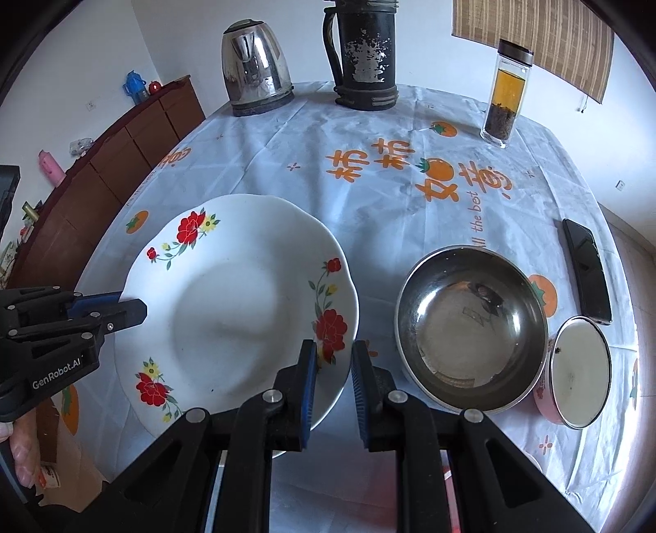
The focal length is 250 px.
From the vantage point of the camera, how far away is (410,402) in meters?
0.073

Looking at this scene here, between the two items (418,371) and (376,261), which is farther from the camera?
(376,261)

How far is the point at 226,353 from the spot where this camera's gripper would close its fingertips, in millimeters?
74

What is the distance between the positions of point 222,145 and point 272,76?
0.213 meters

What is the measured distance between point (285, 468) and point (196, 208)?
0.218 m

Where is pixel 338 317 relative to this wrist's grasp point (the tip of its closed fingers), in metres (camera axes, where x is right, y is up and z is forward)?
(0.003, 0.018, 0.001)

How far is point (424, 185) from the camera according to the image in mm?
294

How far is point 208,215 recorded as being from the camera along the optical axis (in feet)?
0.552

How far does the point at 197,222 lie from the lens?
168 millimetres

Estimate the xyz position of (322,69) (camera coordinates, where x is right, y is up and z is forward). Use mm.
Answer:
(-54, 1464, 1278)

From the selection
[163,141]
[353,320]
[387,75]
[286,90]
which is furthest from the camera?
[163,141]

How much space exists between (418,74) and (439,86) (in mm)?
154

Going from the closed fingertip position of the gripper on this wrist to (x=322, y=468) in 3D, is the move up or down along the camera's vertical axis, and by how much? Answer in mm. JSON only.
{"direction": "down", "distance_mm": 113}

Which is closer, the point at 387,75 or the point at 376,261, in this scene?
the point at 376,261

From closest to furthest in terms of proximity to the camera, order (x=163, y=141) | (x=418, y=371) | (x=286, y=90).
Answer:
1. (x=418, y=371)
2. (x=286, y=90)
3. (x=163, y=141)

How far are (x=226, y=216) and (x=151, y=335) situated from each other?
10.5cm

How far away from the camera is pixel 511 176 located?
0.985 feet

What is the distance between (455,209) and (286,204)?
0.217 m

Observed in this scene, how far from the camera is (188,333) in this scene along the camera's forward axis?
15.8 centimetres

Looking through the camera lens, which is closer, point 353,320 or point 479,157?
point 353,320

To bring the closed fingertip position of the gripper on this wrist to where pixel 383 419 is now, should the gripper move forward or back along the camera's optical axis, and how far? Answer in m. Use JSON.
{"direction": "back", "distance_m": 0.057}

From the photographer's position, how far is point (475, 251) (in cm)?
17.4

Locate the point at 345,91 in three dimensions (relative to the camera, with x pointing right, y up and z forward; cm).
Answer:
(3.0, 38.5, 40.2)

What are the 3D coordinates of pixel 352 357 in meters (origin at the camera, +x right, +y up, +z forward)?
(0.010, -0.035, 0.113)

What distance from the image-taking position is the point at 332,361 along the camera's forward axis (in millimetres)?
123

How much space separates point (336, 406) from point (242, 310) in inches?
4.22

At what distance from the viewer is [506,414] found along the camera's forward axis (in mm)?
161
